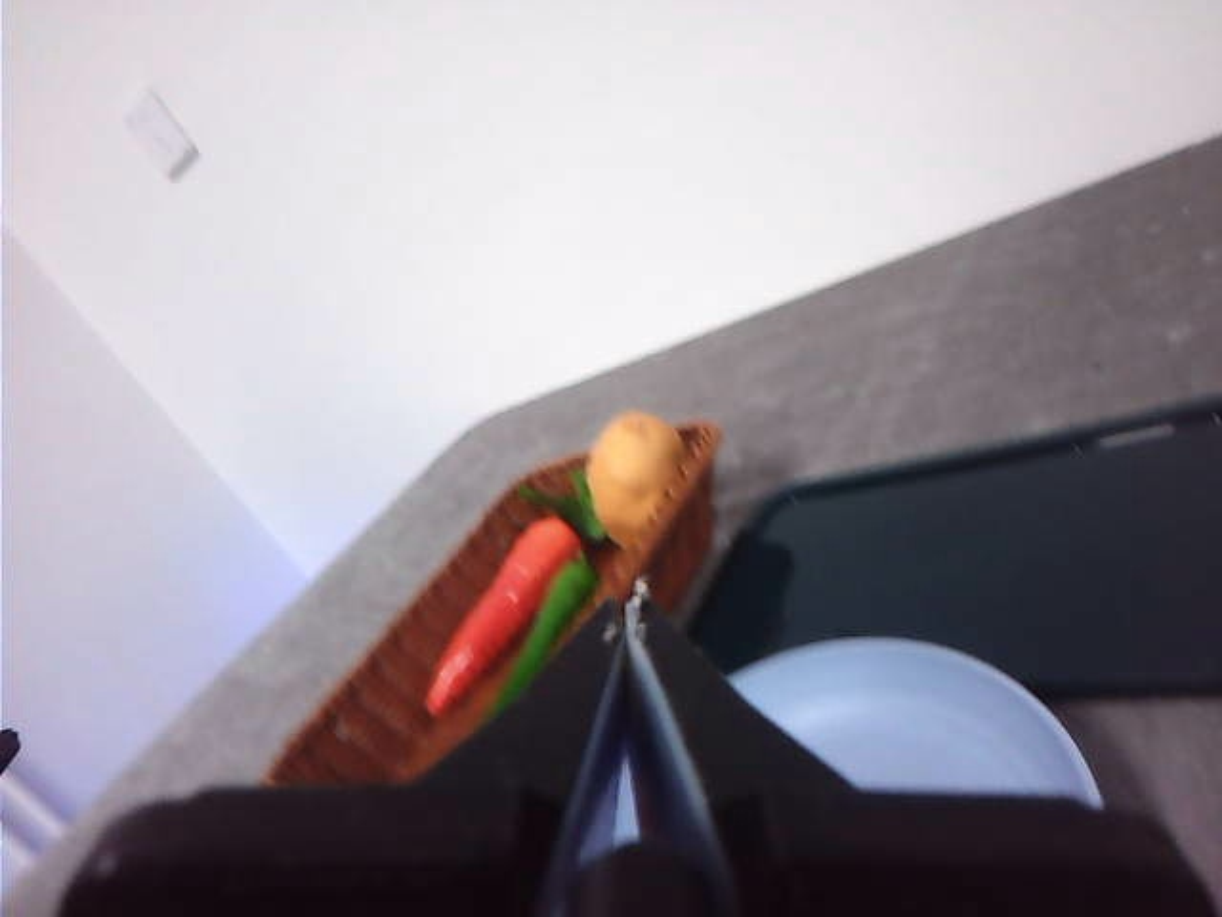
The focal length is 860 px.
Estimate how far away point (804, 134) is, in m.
0.727
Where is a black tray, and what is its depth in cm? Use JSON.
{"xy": [1058, 558], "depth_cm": 35.9}
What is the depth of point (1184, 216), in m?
0.543
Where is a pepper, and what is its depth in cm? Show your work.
Pixel: (506, 606)
Endpoints: (430, 710), (564, 522)
Size in pixels = √((564 − 430)² + (710 − 522)²) = 231 px
True size ≈ 13.8 cm
Distance from the camera = focal length × true size / size in pixels = 860 × 13.8 / 231 = 51.4 cm
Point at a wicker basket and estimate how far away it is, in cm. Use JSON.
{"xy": [375, 734], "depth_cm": 49.8}
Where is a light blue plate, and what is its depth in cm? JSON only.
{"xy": [905, 715], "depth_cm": 33.6}
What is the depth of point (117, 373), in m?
1.315
